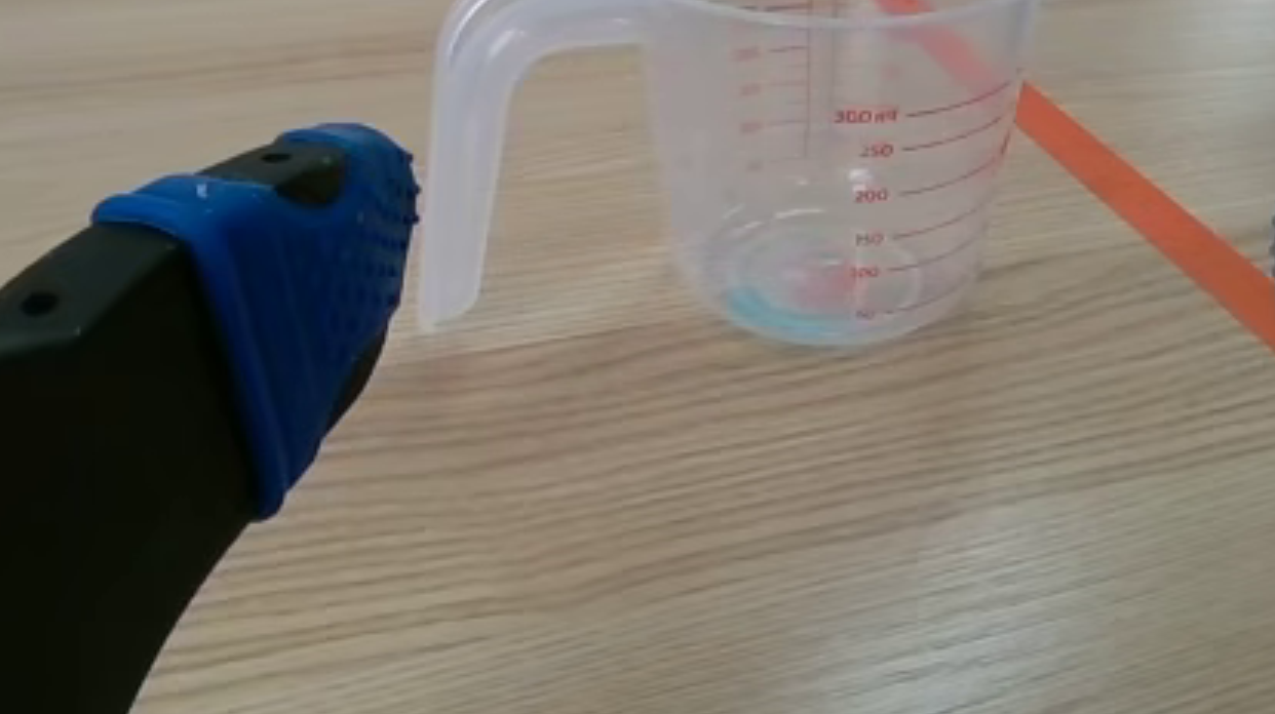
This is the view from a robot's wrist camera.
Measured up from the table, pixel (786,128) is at 2.5 inches.
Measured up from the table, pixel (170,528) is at 4.1 inches.
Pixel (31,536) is 4.5 inches above the table.
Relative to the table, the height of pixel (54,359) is 4.9 inches.
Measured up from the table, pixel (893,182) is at 1.9 inches.
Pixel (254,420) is 4.2 inches above the table.
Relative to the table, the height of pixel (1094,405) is 0.0 inches.
